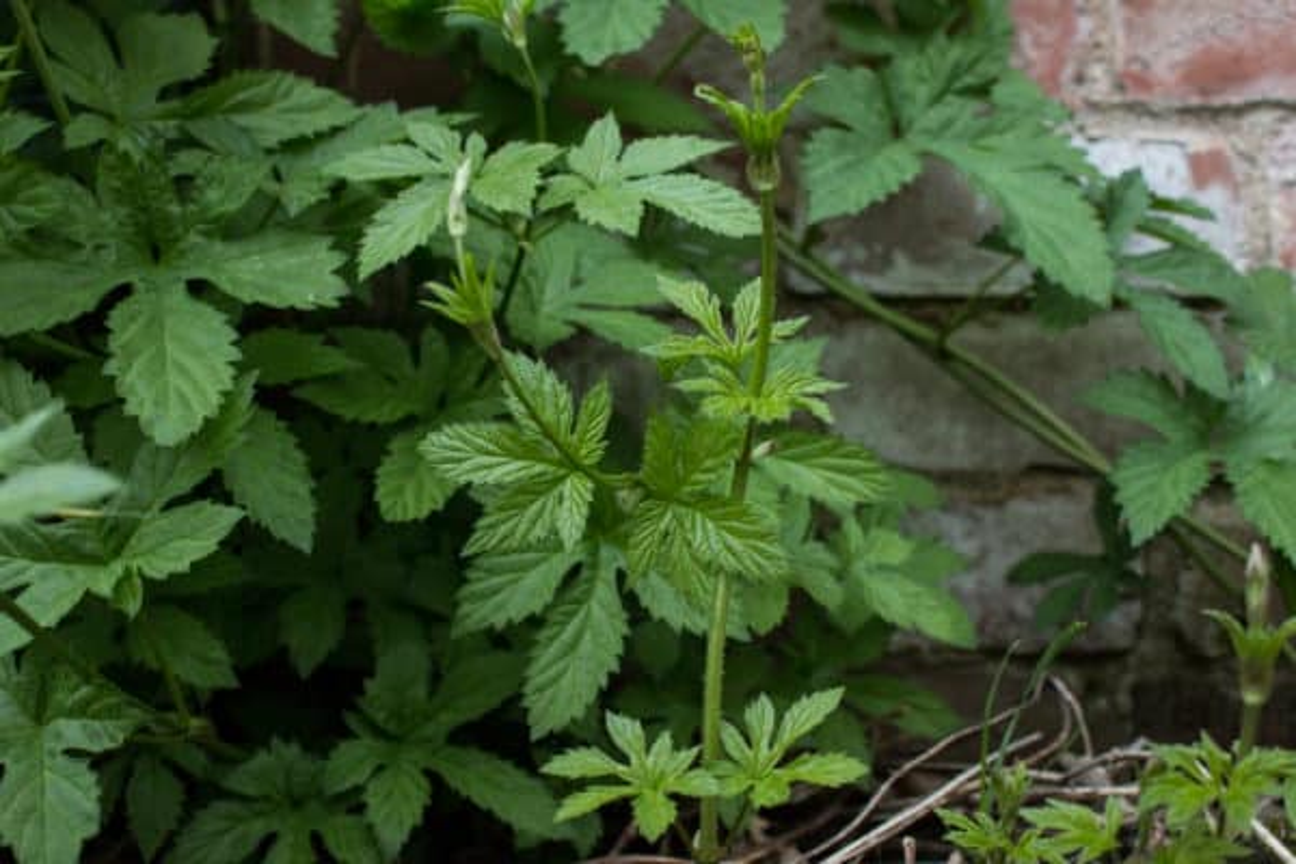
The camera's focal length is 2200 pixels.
The camera is separated from the green stem near column 992, row 383 by 102.6 cm.
The camera is separated from the surface at column 335, row 70 by 100.4 cm.
The distance between the lens and the serrated leaf near column 575, row 649 is 79.2 cm.
Relative to the camera, the weathered brick near column 951, row 413 sits at a depth of 104.3 cm.
